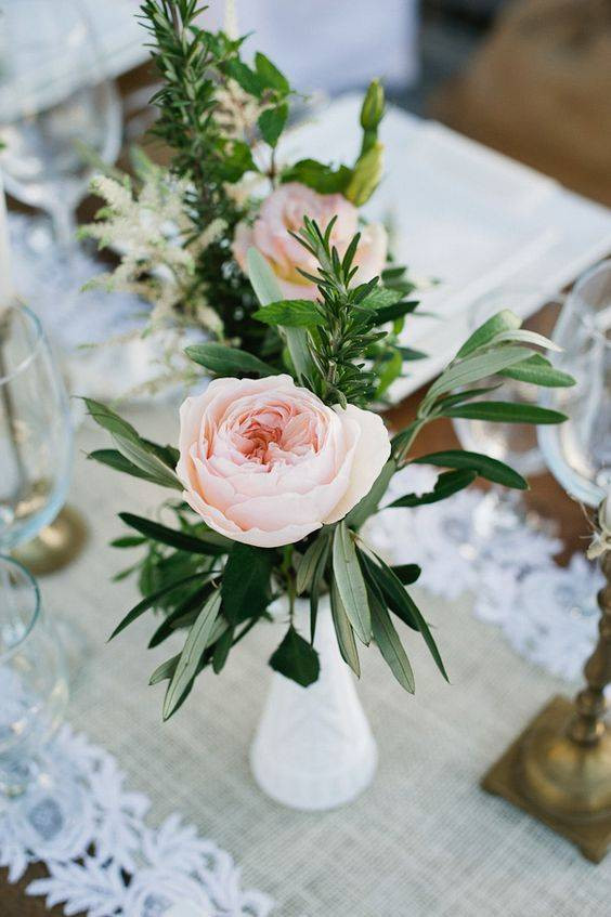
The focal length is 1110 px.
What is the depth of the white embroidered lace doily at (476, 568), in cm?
92.2
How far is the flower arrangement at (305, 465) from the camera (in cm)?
57.4
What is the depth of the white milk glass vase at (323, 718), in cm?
75.6
